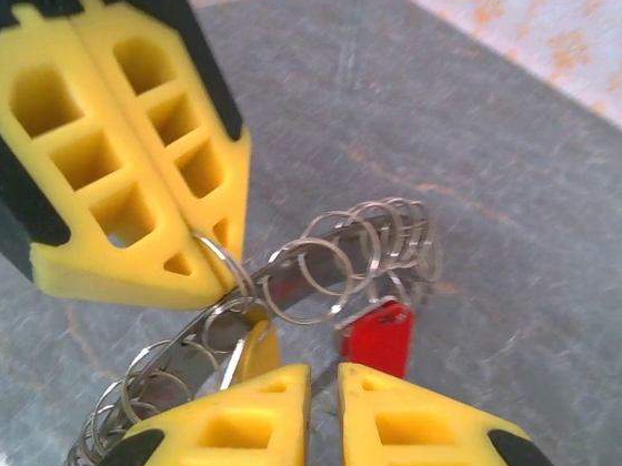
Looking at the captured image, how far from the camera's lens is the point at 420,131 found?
1.523ft

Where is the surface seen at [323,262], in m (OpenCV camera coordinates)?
(0.003, 0.008, 0.114)

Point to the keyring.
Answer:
(288, 289)

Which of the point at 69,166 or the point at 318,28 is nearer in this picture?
the point at 69,166

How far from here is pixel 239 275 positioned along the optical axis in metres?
0.10

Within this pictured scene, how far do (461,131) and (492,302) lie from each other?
0.709 feet

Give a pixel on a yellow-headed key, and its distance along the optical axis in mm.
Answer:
[257, 346], 112 mm

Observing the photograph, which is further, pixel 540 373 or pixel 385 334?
pixel 540 373

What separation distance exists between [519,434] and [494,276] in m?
0.31

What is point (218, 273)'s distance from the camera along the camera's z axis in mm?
97

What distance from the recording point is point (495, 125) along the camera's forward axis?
479 mm

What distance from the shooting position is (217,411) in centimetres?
7.2

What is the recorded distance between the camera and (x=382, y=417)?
2.76 inches

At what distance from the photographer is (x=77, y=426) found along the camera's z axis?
0.866 feet

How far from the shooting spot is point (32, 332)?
300 mm

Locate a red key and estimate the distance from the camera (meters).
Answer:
(377, 335), 0.133 meters

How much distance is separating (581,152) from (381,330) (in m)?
0.44

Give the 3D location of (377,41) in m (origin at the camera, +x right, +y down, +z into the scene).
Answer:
(0.092, -0.266, 0.590)

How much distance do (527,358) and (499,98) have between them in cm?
34.0
